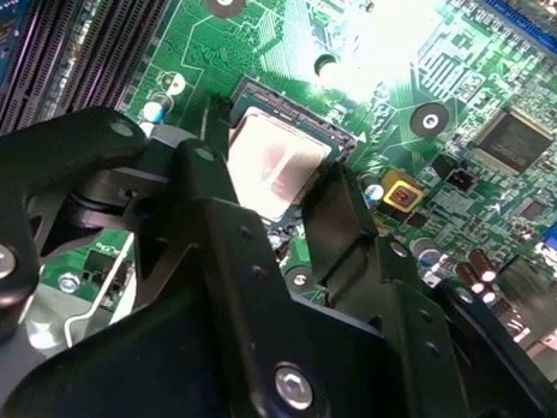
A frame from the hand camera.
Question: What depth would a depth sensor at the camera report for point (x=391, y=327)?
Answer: 9.5cm.

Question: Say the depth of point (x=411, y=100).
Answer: 15.0cm.

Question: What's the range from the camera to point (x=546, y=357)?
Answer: 17.4cm.

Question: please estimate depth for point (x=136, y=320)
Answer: 6.9cm.

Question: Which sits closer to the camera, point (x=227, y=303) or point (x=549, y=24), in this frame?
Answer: Point (x=227, y=303).

